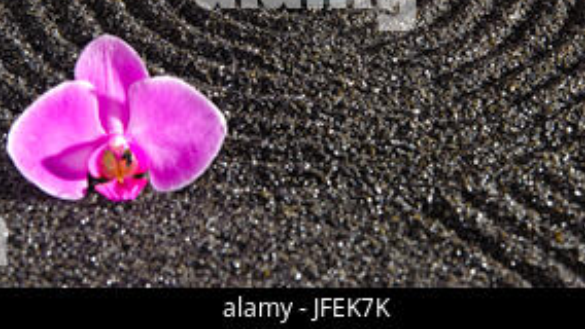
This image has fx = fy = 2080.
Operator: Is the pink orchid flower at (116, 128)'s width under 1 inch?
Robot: no
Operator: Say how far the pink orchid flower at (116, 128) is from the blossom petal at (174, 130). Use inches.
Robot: 0.7 inches
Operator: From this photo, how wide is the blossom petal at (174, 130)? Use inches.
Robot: 1.4 inches
